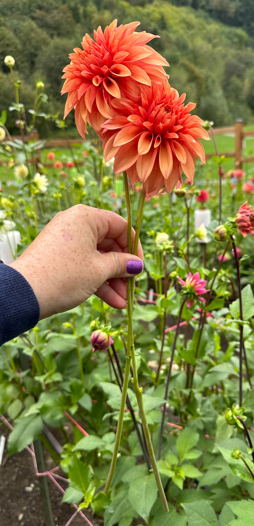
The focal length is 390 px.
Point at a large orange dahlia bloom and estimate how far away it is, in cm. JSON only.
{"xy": [109, 72], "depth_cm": 42.6}
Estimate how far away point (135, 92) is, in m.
0.441
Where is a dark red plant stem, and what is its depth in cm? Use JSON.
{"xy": [241, 318], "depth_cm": 74.1}
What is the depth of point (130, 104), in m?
0.429
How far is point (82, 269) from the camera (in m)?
0.502
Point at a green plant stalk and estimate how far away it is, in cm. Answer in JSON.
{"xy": [131, 345], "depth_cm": 50.0}
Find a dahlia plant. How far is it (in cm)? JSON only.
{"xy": [135, 145], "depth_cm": 42.4}
